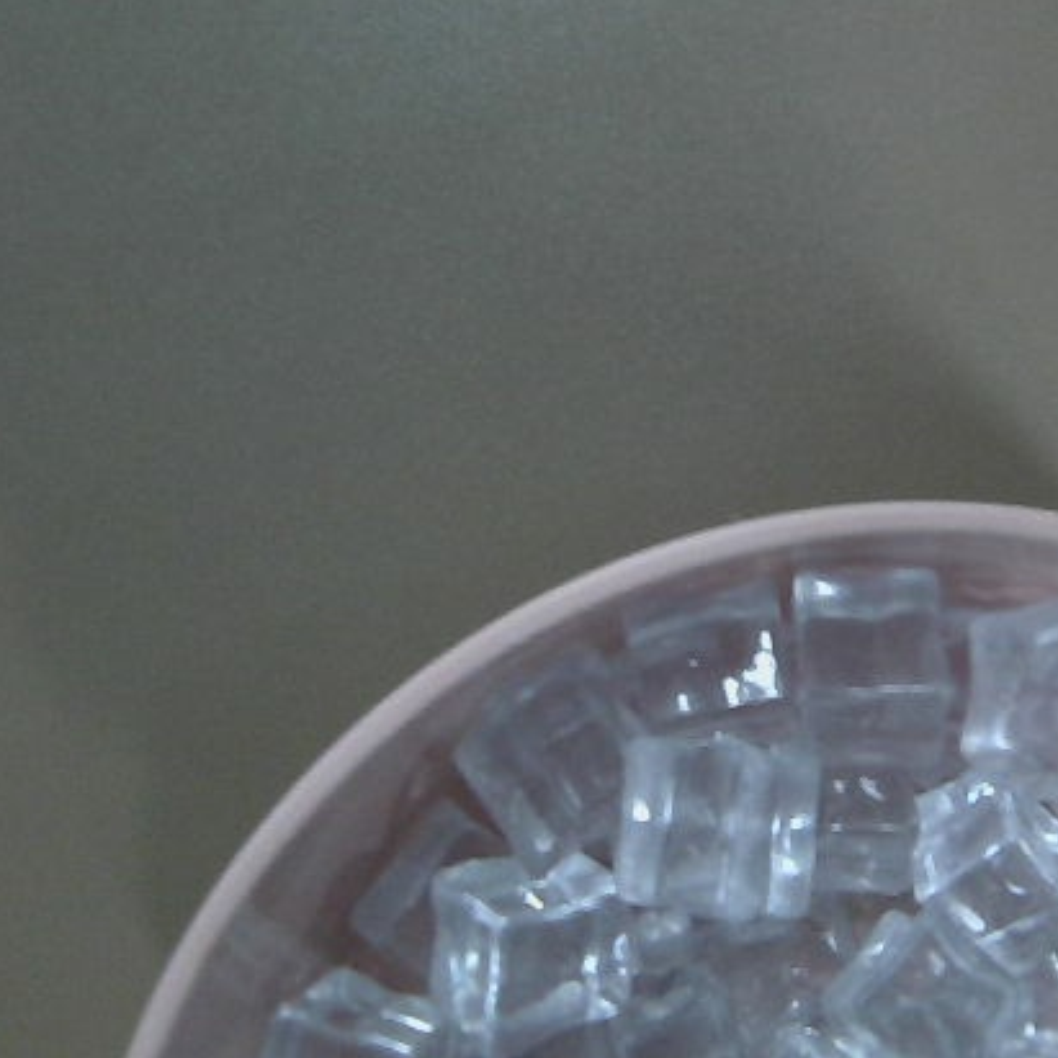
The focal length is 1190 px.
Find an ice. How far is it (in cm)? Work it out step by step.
Location: (529, 966)
Edges: (432, 962), (630, 955)
Size in the image = sqrt((630 - 432)**2 + (962 - 955)**2) = 198 px
Physical size ~ 2.9 cm
Depth = focal length * physical size / size in the image = 1190 * 2.9 / 198 = 17.4 cm
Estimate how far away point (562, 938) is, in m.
0.175
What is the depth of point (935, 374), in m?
0.240
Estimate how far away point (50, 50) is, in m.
0.230
